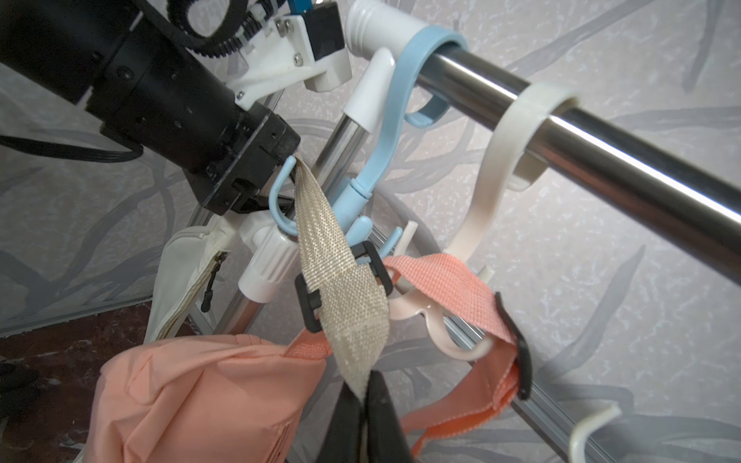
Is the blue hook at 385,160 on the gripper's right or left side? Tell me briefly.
The blue hook at 385,160 lies to the gripper's right.
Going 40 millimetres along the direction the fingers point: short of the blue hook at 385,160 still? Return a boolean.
True
